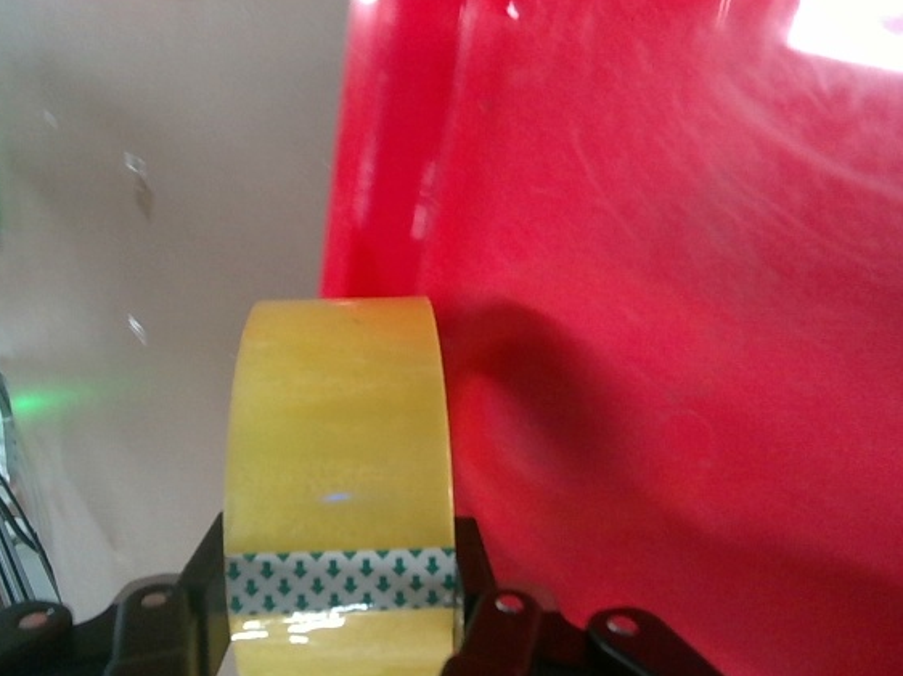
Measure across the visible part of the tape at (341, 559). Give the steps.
Physical size: about 4.9 cm
Edges: (225, 502), (451, 493)
Size in the image = sqrt((451 - 225)^2 + (502 - 493)^2) = 226 px
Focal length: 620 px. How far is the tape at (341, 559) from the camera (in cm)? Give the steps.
Distance = focal length * physical size / size in the image = 620 * 4.9 / 226 = 13.4 cm
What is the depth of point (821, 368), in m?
0.143
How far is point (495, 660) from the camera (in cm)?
9.6
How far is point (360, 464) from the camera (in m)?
0.136
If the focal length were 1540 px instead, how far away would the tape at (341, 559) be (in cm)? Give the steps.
Distance = focal length * physical size / size in the image = 1540 * 4.9 / 226 = 33.4 cm
